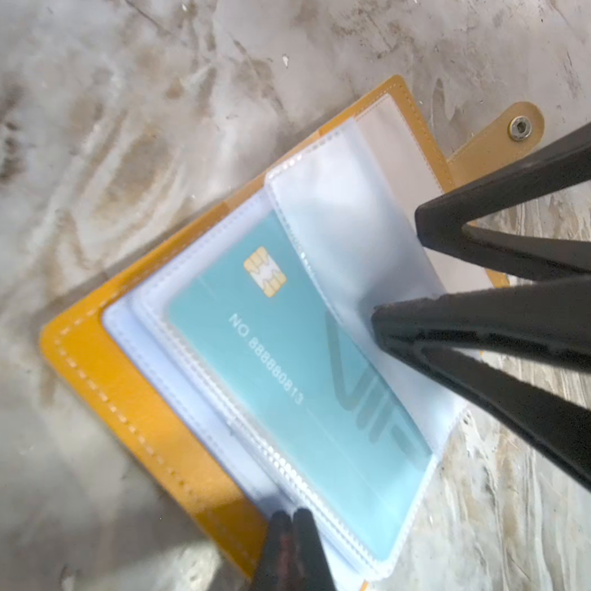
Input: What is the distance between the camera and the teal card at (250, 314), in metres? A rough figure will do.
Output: 0.10 m
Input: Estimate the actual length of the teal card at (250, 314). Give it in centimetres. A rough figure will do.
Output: 9 cm
